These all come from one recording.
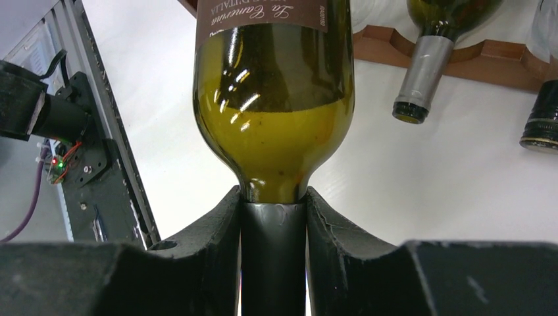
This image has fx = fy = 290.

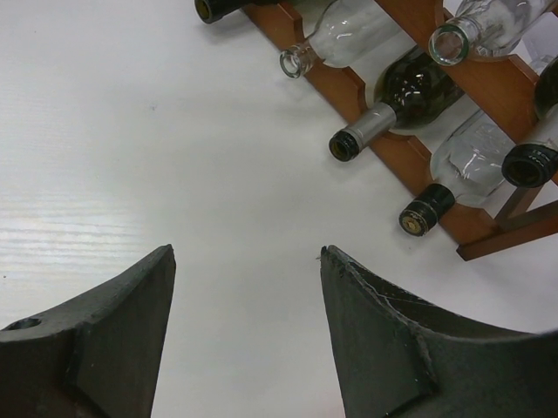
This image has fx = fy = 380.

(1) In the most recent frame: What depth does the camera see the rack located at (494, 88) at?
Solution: Its depth is about 29.1 centimetres.
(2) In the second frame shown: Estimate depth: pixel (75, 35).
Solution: Around 33.3 centimetres.
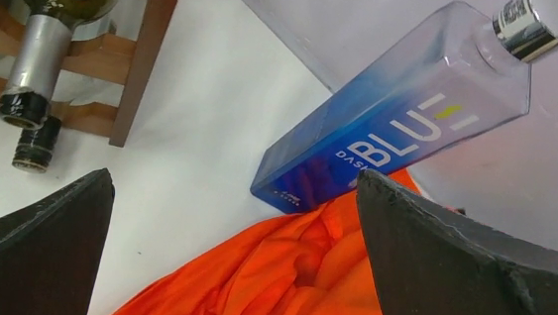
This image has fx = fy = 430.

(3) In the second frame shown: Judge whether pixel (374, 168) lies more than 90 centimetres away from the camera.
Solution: no
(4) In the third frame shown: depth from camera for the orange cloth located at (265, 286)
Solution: About 37.4 centimetres.
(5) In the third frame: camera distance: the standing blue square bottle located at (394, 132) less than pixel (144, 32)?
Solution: no
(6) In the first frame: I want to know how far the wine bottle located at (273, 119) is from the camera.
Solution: Roughly 10.2 centimetres.
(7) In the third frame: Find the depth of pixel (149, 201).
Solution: Somewhere near 40.8 centimetres.
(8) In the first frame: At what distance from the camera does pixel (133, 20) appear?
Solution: Roughly 46.4 centimetres.
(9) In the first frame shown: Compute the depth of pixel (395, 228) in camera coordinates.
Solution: Depth: 25.6 centimetres.
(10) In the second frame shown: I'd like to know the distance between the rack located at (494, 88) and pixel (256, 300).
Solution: Around 24.1 centimetres.
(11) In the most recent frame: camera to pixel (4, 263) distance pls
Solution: Maybe 7.7 centimetres.
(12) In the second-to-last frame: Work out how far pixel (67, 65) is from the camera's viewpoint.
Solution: Somewhere near 31.9 centimetres.
